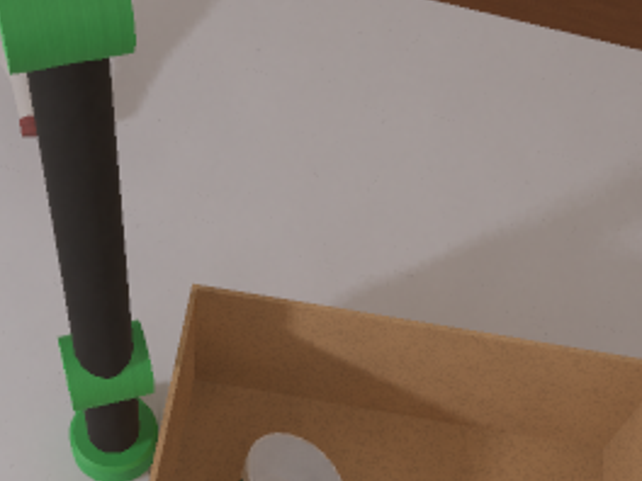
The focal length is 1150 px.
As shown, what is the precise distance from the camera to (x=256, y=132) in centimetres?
125.7

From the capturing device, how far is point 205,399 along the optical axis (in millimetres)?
1071

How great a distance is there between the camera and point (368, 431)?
1.072m

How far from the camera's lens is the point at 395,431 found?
107.6cm

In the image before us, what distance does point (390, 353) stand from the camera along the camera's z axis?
39.00 inches
